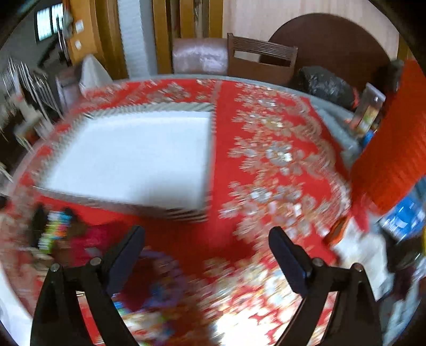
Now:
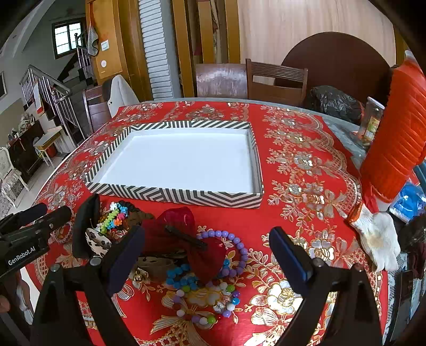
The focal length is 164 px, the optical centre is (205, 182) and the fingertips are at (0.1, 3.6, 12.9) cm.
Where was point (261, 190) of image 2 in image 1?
[204, 204]
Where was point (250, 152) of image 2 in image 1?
[208, 142]
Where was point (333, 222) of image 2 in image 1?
[307, 243]
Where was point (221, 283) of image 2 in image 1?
[154, 312]
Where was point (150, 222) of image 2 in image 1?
[81, 242]
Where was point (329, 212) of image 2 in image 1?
[304, 228]
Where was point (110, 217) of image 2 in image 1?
[55, 227]
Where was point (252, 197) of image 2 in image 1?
[191, 214]
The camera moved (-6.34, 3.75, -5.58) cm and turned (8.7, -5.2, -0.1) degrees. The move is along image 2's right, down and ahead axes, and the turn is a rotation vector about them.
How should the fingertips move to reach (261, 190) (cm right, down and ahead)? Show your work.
Match in image 1: (204, 204)
Lens distortion: small
Without the rotation = (204, 204) rotated by (-8.7, 5.2, 0.1) degrees = (219, 230)
Shift in x = 219 - 261 = -42 px
Pixels from centre = 219 - 205 = 14 px
Depth = (focal length * move right - pixels from centre * move ahead) / shift = (164 * (-6.34) - 14 * (-5.58)) / (-42) = (-1039.76 - (-78.12)) / (-42) = -961.64 / (-42) = 22.9 cm
Right of the camera ≈ 8.2 cm
Down from the camera ≈ 1.2 cm
Offset = (right, down, depth) - fingertips = (8.2, 1.2, 22.9) - (0.1, 3.6, 12.9) = (8.1, -2.4, 10.0) cm
Between the fingers? no
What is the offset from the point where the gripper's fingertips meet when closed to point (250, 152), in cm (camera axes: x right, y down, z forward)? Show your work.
Match in image 1: (208, 142)
Lens distortion: too large to triangulate
Depth ≈ 32.8 cm
Right of the camera ≈ 9.4 cm
Down from the camera ≈ -6.2 cm
Offset = (right, down, depth) - fingertips = (9.4, -6.2, 32.8) - (0.1, 3.6, 12.9) = (9.3, -9.8, 19.9) cm
Between the fingers? no
